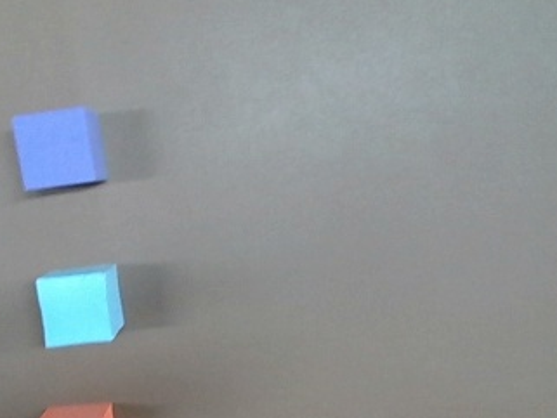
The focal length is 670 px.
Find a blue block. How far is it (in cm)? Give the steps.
Pixel: (80, 299)
Opposite edges: (75, 270), (85, 342)
Span in pixels = √((85 - 75)² + (342 - 270)²) = 73 px
Real span ≈ 6.1 cm
Distance = focal length × real span / span in pixels = 670 × 6.1 / 73 = 56.0 cm
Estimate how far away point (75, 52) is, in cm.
58.7
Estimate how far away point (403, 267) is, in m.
0.623
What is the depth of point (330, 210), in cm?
61.3
